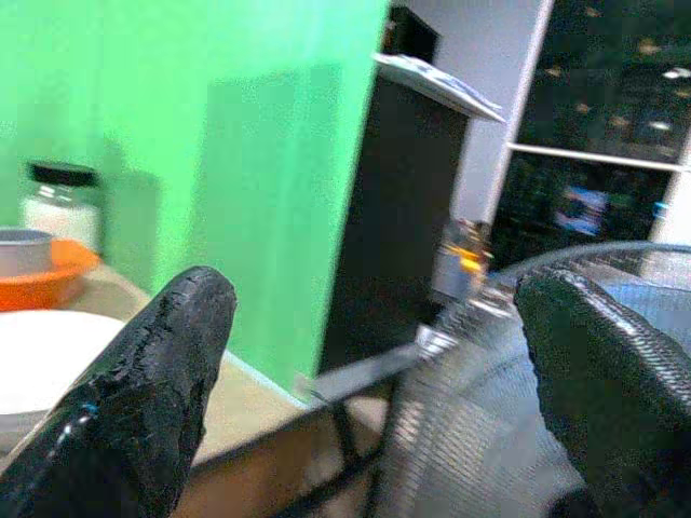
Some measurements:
how far is it the point at (191, 348) to the point at (478, 416)
(Unit: centimeters)
Around 32.6 cm

Which is further into the scene, the point at (234, 372) or the point at (601, 434)?
The point at (234, 372)

does the camera sit more than 20 cm from the point at (191, 348)
No

Tell me the distance from the viewpoint to the point at (315, 231). (Unit: centimeters)
Around 42.7 cm

Find the distance between the point at (302, 335) and the camera. (Unit: centimeters)
Around 43.9 cm

Let me check the distance from the point at (315, 231) to the point at (90, 116). (Unit: centimeters)
Around 63.2 cm

